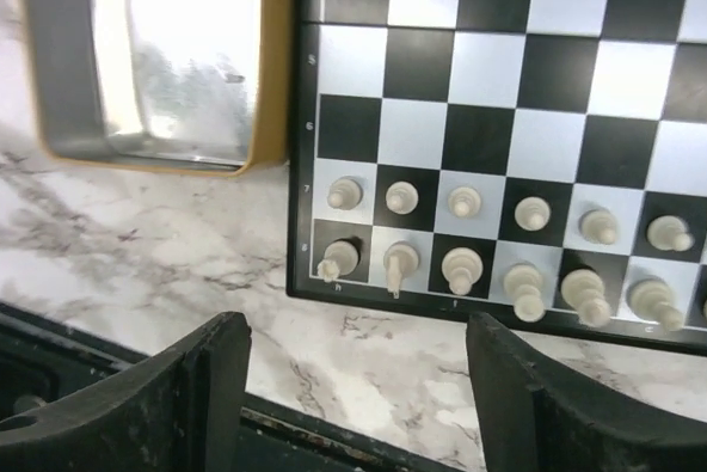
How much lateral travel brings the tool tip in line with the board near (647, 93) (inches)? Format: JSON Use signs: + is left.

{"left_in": -4.9}

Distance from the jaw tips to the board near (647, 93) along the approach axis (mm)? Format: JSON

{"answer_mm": 119}

